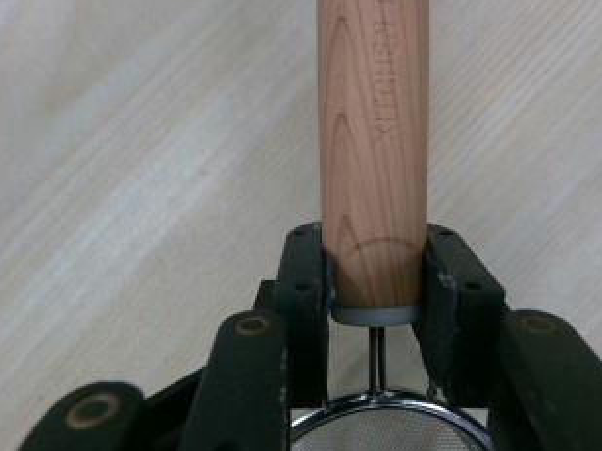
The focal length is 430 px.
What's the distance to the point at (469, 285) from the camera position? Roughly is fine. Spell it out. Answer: eight centimetres
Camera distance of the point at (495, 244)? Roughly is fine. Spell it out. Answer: thirteen centimetres
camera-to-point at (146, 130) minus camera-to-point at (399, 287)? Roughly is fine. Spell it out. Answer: four centimetres
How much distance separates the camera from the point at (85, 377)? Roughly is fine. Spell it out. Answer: fourteen centimetres
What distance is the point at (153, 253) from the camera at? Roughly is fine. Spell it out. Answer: fourteen centimetres
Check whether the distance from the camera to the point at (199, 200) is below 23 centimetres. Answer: yes
